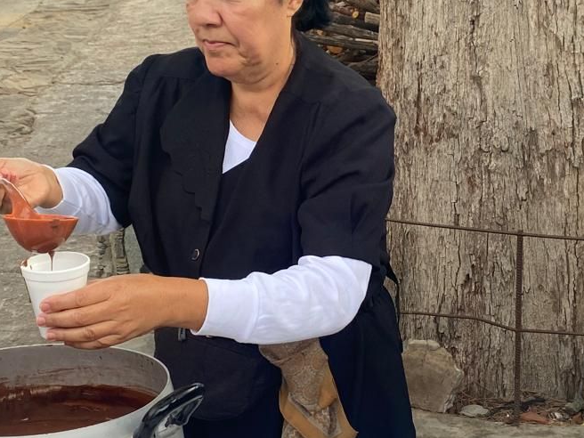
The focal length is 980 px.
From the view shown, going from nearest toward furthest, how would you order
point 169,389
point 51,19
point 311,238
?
point 169,389 < point 311,238 < point 51,19

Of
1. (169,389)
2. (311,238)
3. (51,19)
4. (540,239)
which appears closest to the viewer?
(169,389)

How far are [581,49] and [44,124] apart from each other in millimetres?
3871

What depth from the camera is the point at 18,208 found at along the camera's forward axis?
152 centimetres

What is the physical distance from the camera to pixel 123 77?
22.0 ft

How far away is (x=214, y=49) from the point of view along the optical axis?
1.80 metres

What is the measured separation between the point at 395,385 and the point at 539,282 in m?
1.15

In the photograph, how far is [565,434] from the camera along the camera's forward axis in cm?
293

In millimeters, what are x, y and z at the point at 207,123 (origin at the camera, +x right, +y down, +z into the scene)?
(-156, -181, 1858)

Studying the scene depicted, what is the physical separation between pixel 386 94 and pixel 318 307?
1595 millimetres

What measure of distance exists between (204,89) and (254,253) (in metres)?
0.35

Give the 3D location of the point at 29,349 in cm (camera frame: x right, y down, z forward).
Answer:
(-32, 16, 126)

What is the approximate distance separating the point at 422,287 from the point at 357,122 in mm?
1459

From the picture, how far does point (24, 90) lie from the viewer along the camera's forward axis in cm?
667

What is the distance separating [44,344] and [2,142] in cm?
468

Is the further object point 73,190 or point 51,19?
point 51,19

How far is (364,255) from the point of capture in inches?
65.0

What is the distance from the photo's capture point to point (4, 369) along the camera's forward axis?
1261mm

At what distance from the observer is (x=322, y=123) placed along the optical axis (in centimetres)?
176

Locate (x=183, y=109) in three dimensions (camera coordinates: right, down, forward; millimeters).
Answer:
(-205, -211, 1892)

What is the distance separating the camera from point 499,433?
9.63 ft

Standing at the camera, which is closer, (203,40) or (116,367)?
(116,367)
